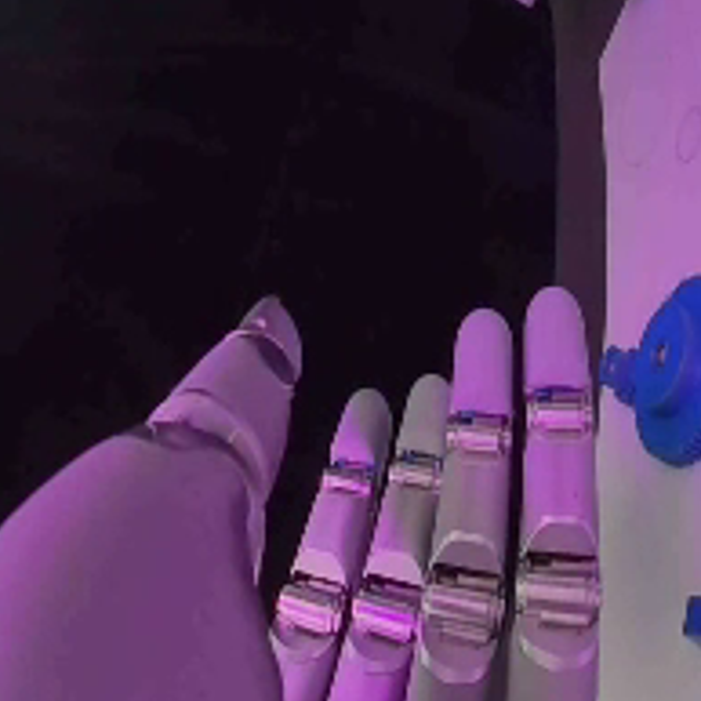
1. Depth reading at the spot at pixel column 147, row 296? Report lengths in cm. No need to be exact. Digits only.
64
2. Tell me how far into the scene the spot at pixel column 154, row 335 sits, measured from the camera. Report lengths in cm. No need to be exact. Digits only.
62
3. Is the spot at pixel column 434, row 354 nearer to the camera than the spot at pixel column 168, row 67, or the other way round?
spot at pixel column 434, row 354
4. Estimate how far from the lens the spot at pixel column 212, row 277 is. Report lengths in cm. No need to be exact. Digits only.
65
